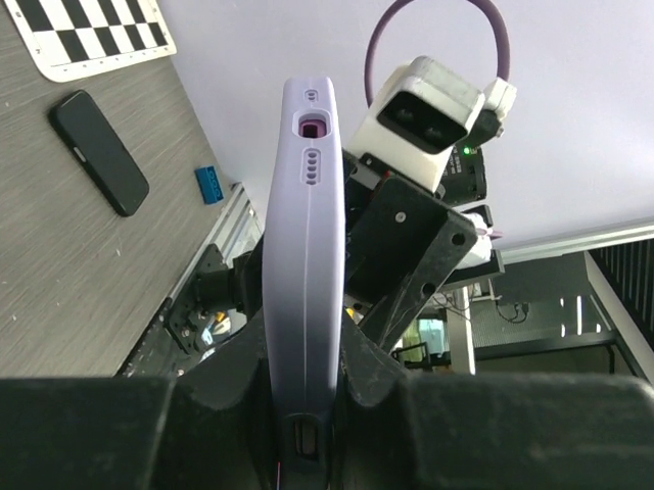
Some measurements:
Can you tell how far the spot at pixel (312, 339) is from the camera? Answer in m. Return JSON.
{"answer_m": 0.073}
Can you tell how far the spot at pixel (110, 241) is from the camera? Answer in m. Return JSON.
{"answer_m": 0.523}
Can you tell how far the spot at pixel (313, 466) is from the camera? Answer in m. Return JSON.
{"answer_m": 0.090}
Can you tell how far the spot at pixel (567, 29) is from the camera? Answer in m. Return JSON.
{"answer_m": 0.709}
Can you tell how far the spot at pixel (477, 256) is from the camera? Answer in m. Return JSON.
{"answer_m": 0.542}
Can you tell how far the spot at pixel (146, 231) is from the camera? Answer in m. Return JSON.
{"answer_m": 0.593}
